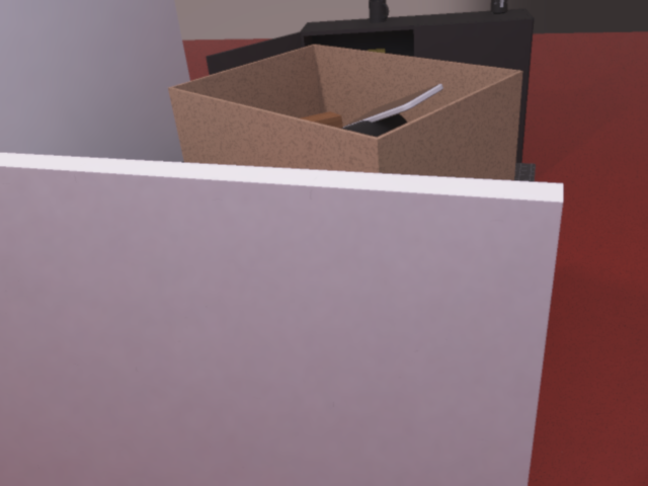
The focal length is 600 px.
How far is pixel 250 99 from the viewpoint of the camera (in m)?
0.982

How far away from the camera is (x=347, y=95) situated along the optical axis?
1.037 m

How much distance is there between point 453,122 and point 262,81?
39.7cm

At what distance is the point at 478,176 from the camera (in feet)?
2.603

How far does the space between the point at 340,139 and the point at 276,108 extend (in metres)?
0.401

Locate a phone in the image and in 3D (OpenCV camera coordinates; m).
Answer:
(399, 106), at (0.097, -0.175, 0.764)

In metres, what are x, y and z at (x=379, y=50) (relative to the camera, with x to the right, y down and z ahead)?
(0.213, -0.742, 2.295)

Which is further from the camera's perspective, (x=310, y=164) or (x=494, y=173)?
(x=494, y=173)

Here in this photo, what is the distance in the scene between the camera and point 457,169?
2.458 feet

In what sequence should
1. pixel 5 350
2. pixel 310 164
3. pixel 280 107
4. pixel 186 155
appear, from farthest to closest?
pixel 280 107
pixel 186 155
pixel 310 164
pixel 5 350

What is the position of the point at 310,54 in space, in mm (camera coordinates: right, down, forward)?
(-24, -330, 1045)

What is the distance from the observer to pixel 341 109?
41.81 inches

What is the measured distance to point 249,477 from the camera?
0.465 m

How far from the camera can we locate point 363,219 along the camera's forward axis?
0.313 m

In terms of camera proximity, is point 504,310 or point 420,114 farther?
point 420,114

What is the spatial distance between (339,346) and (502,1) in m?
2.116

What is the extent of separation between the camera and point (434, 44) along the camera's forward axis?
213.9 centimetres

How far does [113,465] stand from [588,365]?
4.359 ft
